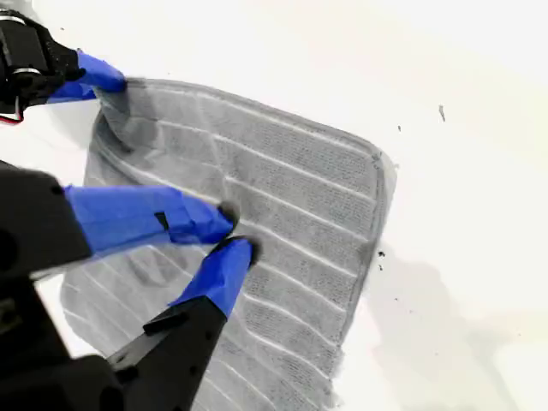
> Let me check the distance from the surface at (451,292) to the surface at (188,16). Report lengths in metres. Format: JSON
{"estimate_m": 0.222}
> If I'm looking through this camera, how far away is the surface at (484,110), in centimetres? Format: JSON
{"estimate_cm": 18.4}
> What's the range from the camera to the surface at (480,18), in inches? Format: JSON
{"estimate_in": 6.9}
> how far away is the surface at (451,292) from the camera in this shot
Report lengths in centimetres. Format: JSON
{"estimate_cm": 20.3}
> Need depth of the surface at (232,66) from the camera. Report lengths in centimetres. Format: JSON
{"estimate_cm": 23.6}
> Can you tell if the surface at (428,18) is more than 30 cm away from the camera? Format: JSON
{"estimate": false}
